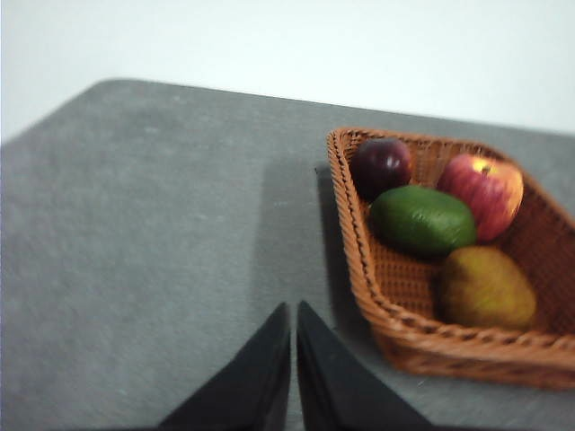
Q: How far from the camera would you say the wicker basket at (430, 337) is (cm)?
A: Approximately 20.3 centimeters
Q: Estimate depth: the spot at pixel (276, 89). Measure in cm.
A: Approximately 68.4 centimeters
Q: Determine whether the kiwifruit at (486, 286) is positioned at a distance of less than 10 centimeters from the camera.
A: Nope
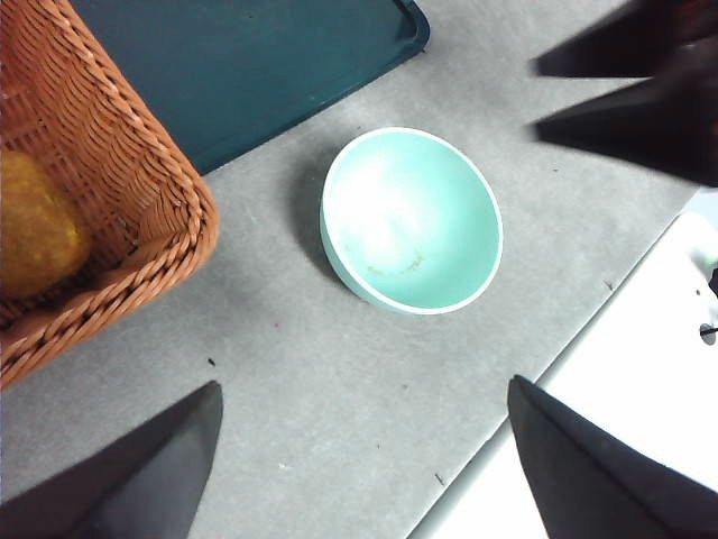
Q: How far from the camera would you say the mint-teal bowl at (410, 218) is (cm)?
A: Approximately 37.3 centimeters
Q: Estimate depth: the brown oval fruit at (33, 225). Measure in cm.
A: Approximately 23.0 centimeters
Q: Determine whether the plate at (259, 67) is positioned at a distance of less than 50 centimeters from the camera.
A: Yep
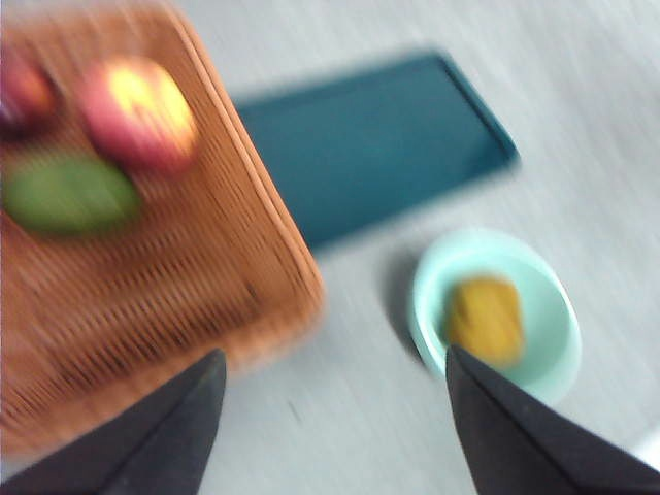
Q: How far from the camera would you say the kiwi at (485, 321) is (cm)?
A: Approximately 33.3 centimeters
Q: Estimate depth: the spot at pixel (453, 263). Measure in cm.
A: Approximately 36.4 centimeters
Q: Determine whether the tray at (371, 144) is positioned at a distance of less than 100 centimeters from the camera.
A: Yep
